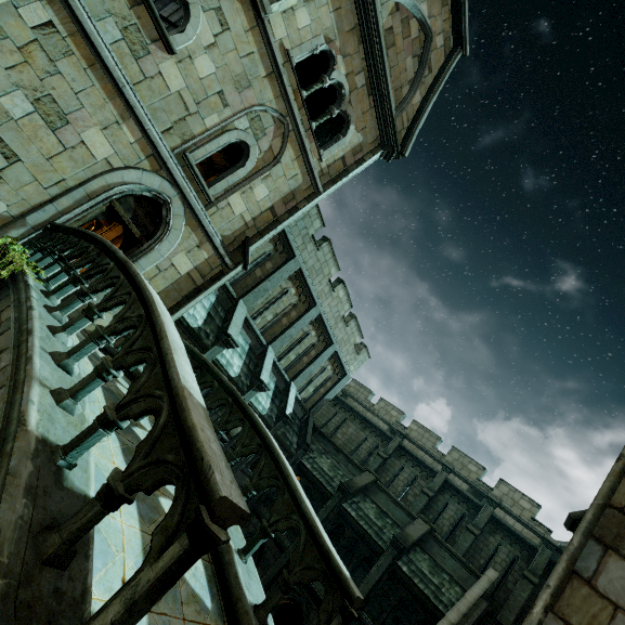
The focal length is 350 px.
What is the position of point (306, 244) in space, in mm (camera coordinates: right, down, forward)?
(-321, -3252, 16631)

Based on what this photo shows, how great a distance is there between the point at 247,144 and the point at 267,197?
5.68 ft

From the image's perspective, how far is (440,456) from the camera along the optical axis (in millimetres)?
21977

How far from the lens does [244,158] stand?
11111 millimetres

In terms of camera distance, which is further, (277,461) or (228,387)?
(228,387)

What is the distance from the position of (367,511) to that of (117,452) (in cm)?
1686

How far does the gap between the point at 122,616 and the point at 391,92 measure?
15.5 m

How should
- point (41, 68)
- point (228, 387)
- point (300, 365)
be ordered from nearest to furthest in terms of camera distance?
1. point (228, 387)
2. point (41, 68)
3. point (300, 365)

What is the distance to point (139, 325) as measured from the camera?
3.66 m

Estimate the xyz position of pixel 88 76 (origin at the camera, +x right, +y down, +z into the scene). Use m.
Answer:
(-5.03, -5.28, 7.78)

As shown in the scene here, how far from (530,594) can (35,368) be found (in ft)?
72.3

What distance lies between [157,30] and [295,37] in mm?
4196

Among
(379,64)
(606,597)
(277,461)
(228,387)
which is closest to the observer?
(606,597)

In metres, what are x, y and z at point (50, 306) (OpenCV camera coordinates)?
(-3.47, -0.08, 4.56)

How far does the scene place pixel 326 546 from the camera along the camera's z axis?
4245mm

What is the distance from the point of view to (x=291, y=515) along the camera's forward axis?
15.6 feet

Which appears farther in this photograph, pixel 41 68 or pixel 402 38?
pixel 402 38

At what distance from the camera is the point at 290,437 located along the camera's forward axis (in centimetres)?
1966

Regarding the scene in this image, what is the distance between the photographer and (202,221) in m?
10.4

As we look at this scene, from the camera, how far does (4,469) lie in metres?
2.22

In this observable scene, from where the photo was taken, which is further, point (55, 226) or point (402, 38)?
point (402, 38)

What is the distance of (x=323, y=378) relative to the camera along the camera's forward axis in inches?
848

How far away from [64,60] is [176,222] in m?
4.05
